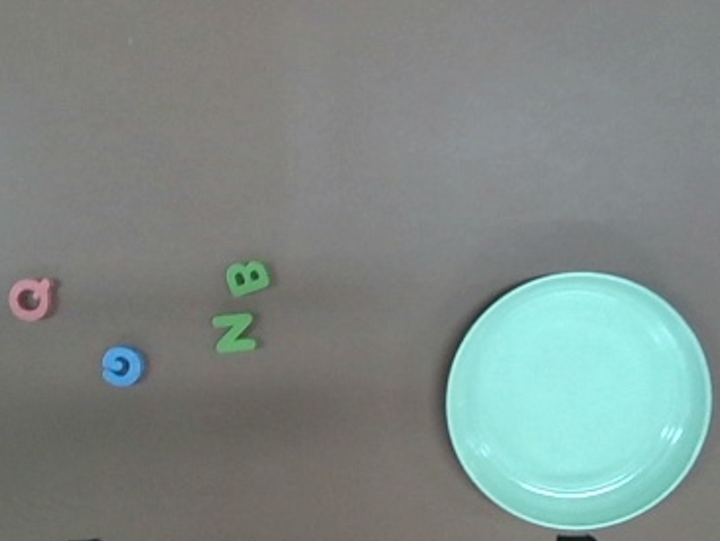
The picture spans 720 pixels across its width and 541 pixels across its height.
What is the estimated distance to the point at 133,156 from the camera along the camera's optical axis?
23.62 inches

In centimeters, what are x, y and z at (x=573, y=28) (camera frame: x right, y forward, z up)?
(16.1, 57.0, 18.2)

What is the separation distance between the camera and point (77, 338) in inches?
24.22

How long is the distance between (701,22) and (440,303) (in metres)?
0.288

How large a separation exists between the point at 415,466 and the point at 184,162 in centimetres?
30.0

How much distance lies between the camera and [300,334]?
1.980 feet

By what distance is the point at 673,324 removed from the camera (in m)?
0.568

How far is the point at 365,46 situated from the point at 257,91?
9.0 centimetres

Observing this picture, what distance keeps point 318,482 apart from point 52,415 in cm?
22.2

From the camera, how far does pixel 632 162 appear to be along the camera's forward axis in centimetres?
57.6

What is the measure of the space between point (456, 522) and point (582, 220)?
0.259 m

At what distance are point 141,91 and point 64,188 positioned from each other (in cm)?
9.8

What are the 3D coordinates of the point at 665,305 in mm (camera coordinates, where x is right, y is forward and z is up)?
(227, 560, -26)

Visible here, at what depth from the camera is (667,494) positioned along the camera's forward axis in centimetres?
56.7

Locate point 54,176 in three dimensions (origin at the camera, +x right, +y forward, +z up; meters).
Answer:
(-0.240, 0.605, 0.074)

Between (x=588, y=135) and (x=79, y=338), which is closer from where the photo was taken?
(x=588, y=135)

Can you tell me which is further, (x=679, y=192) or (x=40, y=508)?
(x=40, y=508)

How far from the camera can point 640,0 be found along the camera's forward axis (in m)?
0.565

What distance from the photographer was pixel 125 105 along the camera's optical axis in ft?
1.958

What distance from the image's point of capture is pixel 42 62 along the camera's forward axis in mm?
598
